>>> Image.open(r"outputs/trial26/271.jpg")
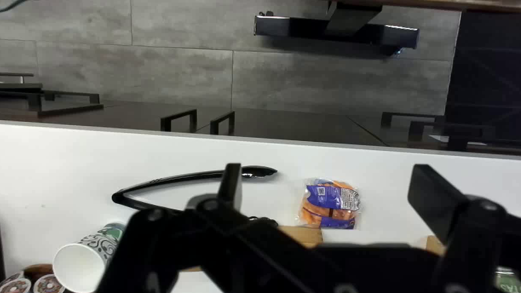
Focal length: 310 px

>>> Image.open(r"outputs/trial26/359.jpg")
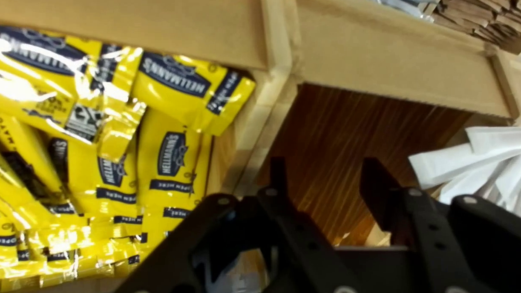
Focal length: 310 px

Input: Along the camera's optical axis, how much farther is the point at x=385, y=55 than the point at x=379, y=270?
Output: 6.5 cm
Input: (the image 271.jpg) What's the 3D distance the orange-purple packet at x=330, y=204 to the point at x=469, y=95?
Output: 156.5 cm
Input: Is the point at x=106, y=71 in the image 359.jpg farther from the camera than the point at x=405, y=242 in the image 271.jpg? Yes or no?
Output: no
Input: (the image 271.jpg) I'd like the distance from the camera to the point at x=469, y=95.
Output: 167.6 cm
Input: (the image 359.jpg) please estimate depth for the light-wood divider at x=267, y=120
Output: 12.3 cm
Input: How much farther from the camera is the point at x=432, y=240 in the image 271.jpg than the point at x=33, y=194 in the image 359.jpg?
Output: 40.6 cm
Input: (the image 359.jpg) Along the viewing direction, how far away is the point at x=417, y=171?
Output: 13.9 cm
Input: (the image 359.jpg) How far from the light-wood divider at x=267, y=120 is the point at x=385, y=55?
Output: 7.3 cm
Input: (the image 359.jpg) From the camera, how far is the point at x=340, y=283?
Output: 7.1 cm
